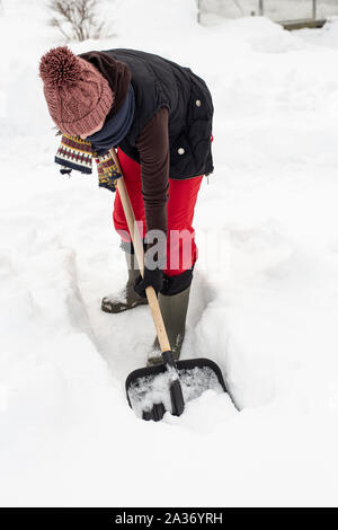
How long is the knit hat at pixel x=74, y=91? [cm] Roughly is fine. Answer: I make the knit hat at pixel x=74, y=91 about 27 cm.
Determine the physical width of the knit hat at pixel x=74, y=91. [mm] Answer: 185 mm
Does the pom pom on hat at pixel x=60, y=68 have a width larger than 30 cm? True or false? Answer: False.
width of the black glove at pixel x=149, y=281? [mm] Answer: Maybe 114 mm.
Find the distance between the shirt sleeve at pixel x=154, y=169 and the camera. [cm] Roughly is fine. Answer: That's 202 cm.
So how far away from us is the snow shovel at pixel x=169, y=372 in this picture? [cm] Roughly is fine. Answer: Estimated at 236 cm.
